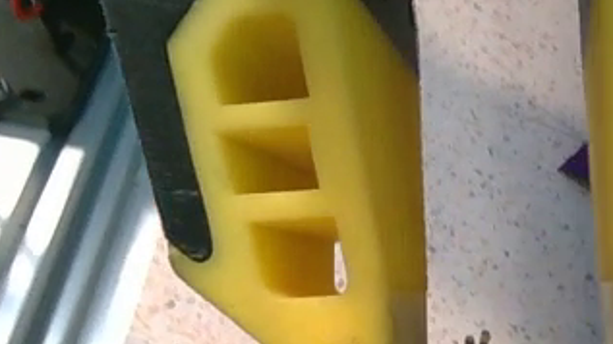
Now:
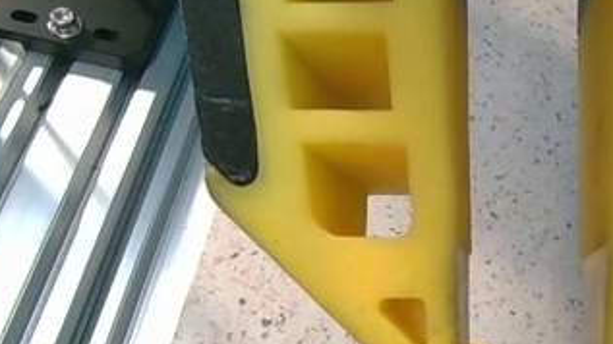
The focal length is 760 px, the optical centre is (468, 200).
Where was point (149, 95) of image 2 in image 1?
[78, 153]
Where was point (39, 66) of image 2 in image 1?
out of view
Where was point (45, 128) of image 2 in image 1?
out of view
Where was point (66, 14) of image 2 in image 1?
out of view
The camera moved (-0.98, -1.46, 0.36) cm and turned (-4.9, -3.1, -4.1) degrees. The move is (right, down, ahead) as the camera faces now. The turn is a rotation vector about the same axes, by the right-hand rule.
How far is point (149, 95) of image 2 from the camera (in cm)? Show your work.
Match in image 1: (78, 153)
Lens distortion: small
With the camera's turn undone = (78, 153) rotated by (4.9, 3.1, 4.1) degrees = (131, 63)
Disparity in y = 63 − 95 = -32 px
Pixels from centre = 63 − 200 = -137 px
Depth = (focal length × move down − pixels from centre × move ahead) / disparity = (760 × (-1.46) − (-137) × 0.36) / (-32) = (-1109.6 − (-49.32)) / (-32) = -1060.28 / (-32) = 33.1 cm
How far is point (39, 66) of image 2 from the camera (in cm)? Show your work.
Match in image 1: out of view, so can't triangulate
Estimated depth ≈ 32.6 cm
